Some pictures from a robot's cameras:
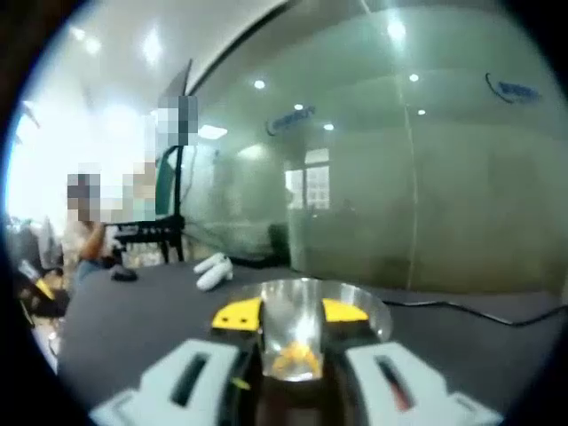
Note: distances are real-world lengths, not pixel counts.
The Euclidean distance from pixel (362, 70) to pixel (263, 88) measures 48.0 centimetres.
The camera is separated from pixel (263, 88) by 71.9 centimetres.
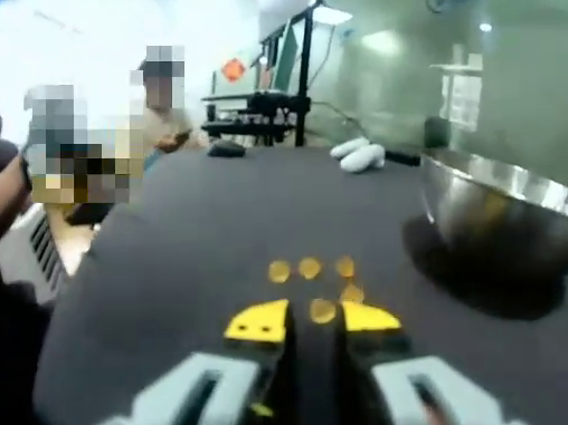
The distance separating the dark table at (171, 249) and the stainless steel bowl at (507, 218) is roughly 25.3 centimetres.
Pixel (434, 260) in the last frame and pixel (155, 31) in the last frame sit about 395.3 centimetres from each other.
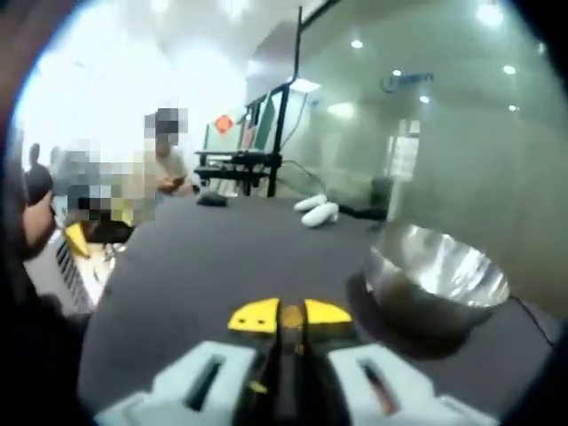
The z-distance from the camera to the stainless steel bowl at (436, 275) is 19.4 centimetres.
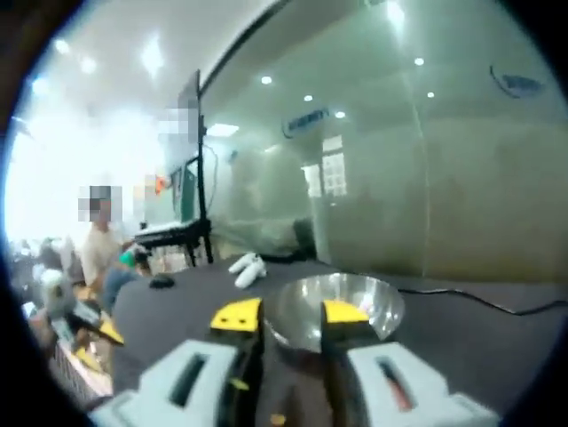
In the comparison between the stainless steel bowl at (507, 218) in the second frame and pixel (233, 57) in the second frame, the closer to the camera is the stainless steel bowl at (507, 218) in the second frame.
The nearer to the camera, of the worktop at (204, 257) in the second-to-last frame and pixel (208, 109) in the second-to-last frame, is the worktop at (204, 257) in the second-to-last frame.
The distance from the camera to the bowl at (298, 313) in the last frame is 28.4 centimetres.
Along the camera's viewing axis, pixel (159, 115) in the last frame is 227.5 centimetres out.
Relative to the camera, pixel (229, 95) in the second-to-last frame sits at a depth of 286.3 centimetres.
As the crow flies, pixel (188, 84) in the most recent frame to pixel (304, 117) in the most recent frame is 53.4 centimetres.
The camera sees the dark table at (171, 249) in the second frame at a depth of 19.6 centimetres.
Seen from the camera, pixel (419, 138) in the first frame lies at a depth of 34.8 centimetres.
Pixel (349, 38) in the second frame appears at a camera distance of 83.9 centimetres.
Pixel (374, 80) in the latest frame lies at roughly 42.2 centimetres from the camera.
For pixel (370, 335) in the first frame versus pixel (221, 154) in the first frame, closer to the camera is pixel (370, 335) in the first frame.
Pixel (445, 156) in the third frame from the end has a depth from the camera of 20.8 centimetres.
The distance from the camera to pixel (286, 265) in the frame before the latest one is 28.1 centimetres.
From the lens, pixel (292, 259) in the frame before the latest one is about 30.0 centimetres away.
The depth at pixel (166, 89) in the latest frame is 189.2 centimetres.
